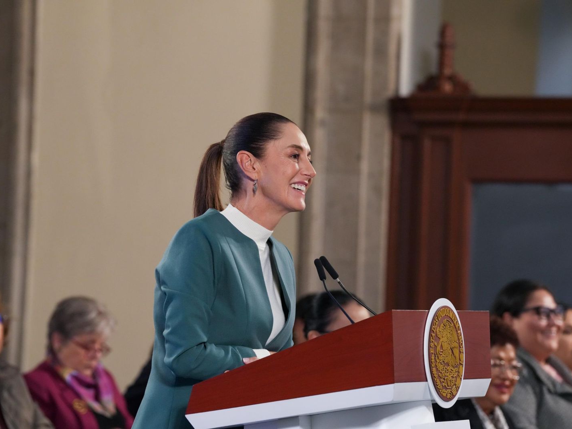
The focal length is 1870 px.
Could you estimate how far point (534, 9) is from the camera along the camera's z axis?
18154 mm

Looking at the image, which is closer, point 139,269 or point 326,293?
point 326,293

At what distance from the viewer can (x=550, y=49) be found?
18341 millimetres

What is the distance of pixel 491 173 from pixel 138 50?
2.66 meters

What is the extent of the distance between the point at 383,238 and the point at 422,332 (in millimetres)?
9307

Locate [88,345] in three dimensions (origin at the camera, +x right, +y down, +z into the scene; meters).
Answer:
(-1.11, 0.74, 10.53)

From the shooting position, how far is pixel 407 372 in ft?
11.8

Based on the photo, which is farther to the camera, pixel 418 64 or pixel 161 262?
pixel 418 64

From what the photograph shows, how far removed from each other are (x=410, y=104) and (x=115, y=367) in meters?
2.76

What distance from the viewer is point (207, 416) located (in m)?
3.94

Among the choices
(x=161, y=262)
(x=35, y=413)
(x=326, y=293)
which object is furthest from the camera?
(x=35, y=413)

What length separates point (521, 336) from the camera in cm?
951

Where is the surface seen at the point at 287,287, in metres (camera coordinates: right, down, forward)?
(0.00, 0.18, 4.53)

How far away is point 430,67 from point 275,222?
10.9 meters

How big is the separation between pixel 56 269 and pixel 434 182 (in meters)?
2.75

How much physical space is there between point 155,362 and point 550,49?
14482 millimetres

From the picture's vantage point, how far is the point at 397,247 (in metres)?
13.2

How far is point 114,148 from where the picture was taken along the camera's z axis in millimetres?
13298

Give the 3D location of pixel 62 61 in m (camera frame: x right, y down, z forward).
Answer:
(-1.61, -1.10, 13.46)

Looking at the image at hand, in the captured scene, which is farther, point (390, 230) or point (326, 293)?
point (390, 230)

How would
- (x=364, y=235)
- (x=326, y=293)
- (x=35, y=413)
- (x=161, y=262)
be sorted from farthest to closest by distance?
(x=364, y=235) → (x=35, y=413) → (x=326, y=293) → (x=161, y=262)

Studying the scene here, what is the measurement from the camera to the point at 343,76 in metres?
13.0

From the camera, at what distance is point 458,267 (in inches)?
519
